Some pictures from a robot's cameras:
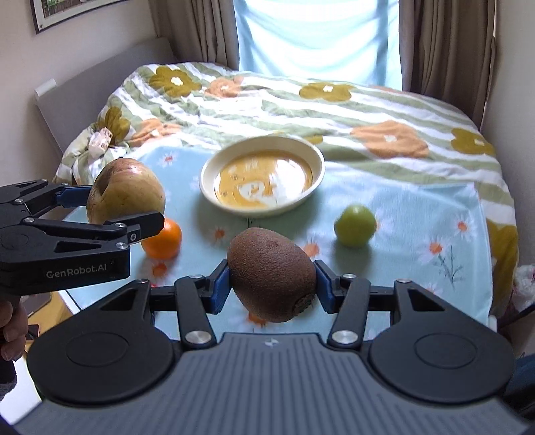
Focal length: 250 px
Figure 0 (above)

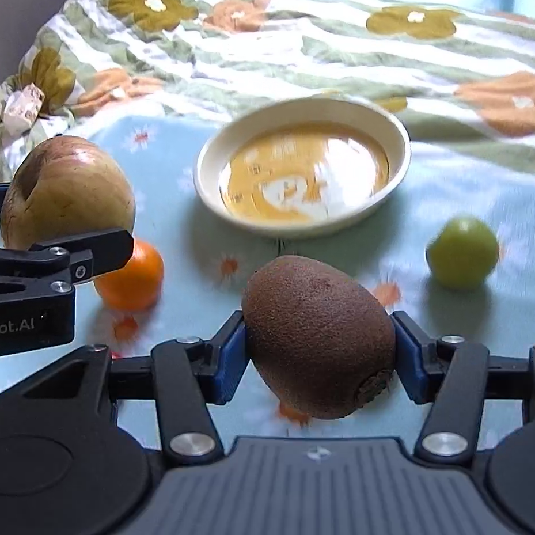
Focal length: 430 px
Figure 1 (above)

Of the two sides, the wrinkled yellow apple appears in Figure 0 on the left.
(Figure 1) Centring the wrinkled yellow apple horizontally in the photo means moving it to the right.
